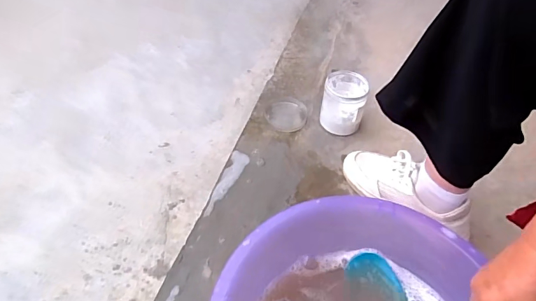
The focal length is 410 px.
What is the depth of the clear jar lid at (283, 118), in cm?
82.3
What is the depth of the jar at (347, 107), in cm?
79.3
